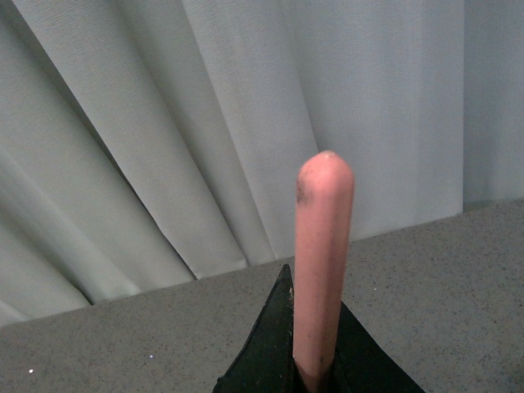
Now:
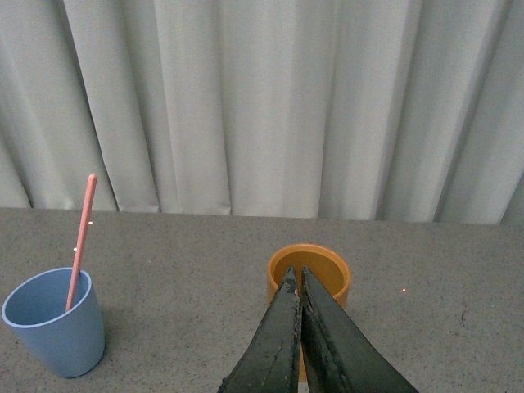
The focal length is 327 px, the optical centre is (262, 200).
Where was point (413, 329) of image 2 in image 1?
out of view
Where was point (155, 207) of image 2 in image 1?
[241, 262]
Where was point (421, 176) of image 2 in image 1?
out of view
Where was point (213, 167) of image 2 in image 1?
hidden
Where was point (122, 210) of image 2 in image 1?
[200, 278]
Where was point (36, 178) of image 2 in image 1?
[84, 271]
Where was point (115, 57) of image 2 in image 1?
[135, 87]
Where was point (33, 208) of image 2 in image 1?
[92, 304]
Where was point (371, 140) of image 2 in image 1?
out of view
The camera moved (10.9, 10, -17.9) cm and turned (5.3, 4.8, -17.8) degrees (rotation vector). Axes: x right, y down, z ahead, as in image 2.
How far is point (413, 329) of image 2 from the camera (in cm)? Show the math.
Match in image 1: out of view, so can't triangulate
Depth ≈ 41.1 cm
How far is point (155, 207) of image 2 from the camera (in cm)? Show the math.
Match in image 1: (241, 262)
Lens distortion: small
With the camera's turn undone = (241, 262) rotated by (-5.3, -4.8, 17.8) degrees = (190, 280)
Disparity in y = 280 - 207 = 73 px
Pixels from centre = 280 - 200 = 80 px
Depth = (focal length * move down - pixels from centre * move ahead) / disparity = (327 * 10 - 80 * (-17.9)) / 73 = (3270 - (-1432)) / 73 = 4702 / 73 = 64.4 cm
